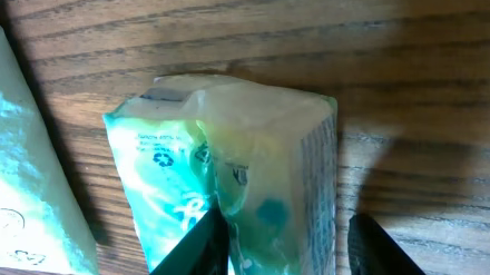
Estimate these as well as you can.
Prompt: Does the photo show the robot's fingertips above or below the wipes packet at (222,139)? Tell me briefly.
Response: The robot's fingertips appear below the wipes packet at (222,139) in the photo.

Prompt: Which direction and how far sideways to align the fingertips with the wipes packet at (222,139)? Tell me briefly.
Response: Looks like 1.5 cm left.

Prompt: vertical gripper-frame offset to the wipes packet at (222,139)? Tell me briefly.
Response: 3.3 cm up in the wrist view.

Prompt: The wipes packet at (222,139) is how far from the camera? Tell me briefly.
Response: Estimated at 7.3 cm.

